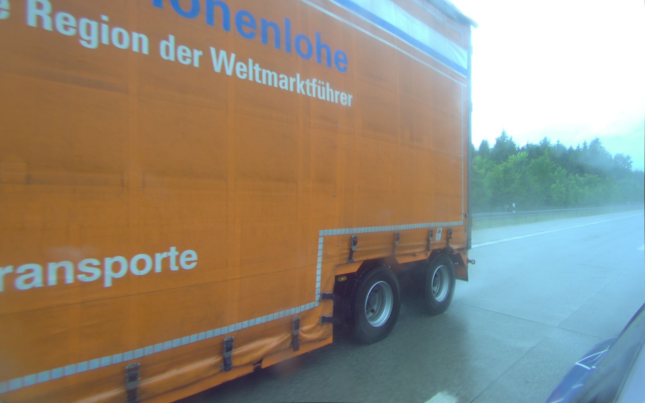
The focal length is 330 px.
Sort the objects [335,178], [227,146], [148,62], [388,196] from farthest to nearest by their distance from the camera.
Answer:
1. [388,196]
2. [335,178]
3. [227,146]
4. [148,62]

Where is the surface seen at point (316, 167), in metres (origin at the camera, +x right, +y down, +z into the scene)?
(-0.01, -0.25, 2.87)

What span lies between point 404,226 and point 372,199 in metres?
0.58

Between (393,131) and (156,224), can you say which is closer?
(156,224)

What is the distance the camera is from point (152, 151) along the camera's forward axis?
2045 millimetres

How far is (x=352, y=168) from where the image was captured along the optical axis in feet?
10.2

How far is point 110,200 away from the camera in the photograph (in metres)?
1.91

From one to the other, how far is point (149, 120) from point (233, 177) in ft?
2.11

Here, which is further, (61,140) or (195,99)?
(195,99)

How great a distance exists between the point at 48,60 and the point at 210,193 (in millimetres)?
1077

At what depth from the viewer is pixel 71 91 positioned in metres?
1.81

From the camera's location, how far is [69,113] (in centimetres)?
179

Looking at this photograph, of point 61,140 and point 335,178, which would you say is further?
point 335,178

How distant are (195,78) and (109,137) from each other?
2.10 feet

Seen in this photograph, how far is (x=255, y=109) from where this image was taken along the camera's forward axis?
248cm

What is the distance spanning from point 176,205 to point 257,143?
728 millimetres

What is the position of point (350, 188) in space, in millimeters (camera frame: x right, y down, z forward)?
(299, -86, 3108)

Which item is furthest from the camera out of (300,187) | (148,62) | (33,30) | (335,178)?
(335,178)

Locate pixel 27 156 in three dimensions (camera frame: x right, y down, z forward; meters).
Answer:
(-1.45, -0.20, 1.66)

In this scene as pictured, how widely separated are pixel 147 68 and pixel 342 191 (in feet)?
5.80

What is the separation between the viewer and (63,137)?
176 centimetres

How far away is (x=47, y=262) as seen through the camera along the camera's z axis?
5.59ft

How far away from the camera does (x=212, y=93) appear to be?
7.42 ft
